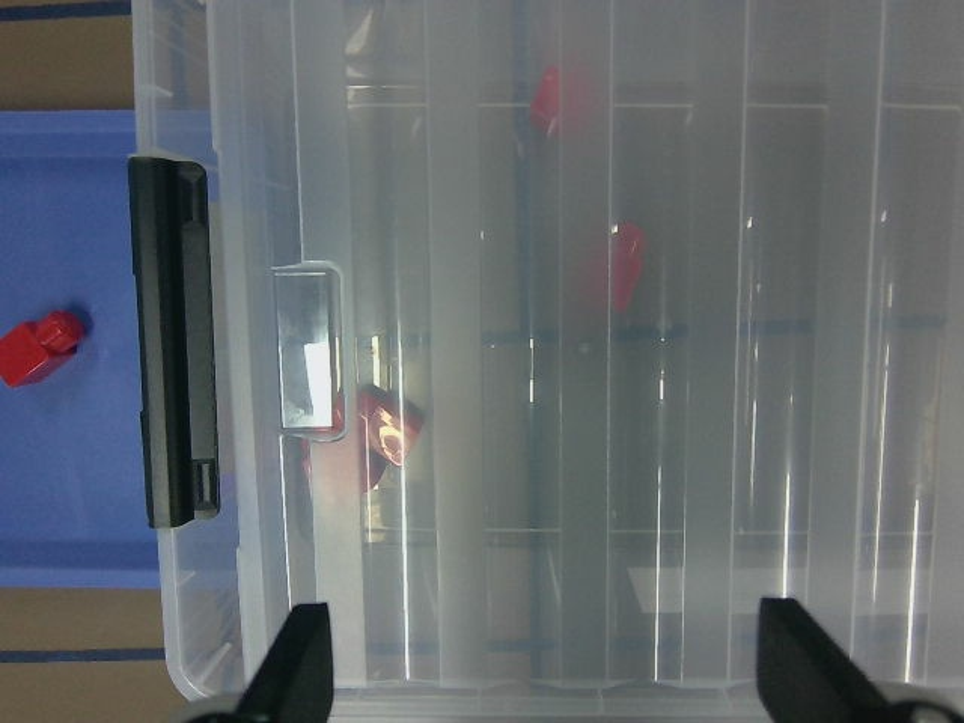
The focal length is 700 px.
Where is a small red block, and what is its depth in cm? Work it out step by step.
Position in the image: (41, 347)
Edge pixels: (22, 323), (55, 370)
Span in the image = √((55 - 22)² + (370 - 323)²) = 57 px
True span ≈ 3.8 cm
Depth = focal length · true span / span in the image = 700 · 3.8 / 57 = 46.7 cm
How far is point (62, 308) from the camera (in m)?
0.505
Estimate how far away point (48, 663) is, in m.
0.539
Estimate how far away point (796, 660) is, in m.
0.127
